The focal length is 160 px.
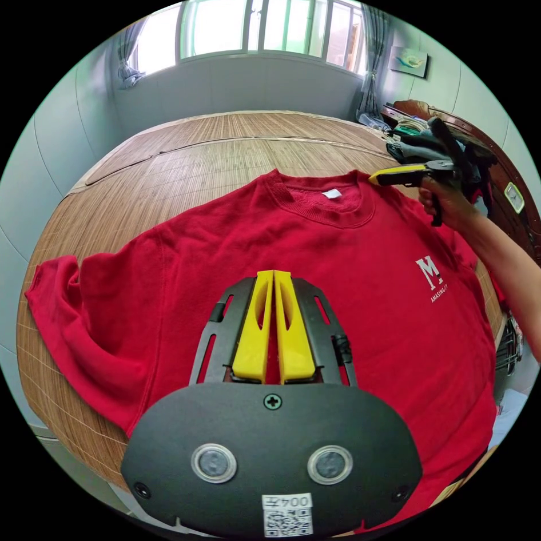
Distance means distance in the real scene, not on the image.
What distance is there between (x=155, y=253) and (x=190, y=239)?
51 millimetres

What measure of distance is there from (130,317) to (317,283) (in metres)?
0.22

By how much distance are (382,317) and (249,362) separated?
168mm

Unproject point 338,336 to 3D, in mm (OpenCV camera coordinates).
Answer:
(35, 33, 73)

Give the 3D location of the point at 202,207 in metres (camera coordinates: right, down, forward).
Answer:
(-0.101, -0.095, 0.219)

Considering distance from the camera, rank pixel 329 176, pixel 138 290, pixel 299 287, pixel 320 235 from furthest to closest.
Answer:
pixel 329 176 > pixel 320 235 > pixel 138 290 > pixel 299 287

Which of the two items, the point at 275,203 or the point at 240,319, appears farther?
the point at 275,203

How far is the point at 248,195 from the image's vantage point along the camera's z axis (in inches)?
9.22

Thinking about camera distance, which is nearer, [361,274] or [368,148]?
[361,274]

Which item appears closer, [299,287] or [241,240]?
[299,287]

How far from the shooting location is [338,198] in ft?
0.86

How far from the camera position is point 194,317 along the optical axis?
145 mm

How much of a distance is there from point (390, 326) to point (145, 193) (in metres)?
0.49

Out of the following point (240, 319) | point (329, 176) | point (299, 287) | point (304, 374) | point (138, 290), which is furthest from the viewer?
point (329, 176)

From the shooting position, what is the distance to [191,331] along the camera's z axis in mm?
138

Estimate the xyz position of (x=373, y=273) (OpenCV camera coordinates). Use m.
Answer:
(0.135, 0.002, 0.186)

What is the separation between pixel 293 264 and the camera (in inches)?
7.11

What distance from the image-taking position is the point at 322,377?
0.06 meters

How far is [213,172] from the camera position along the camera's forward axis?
29.7cm

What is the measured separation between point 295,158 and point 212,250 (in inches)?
13.30

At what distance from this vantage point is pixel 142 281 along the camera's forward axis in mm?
157

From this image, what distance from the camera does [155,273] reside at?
16.4 cm

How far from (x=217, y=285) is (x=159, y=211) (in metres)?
0.20
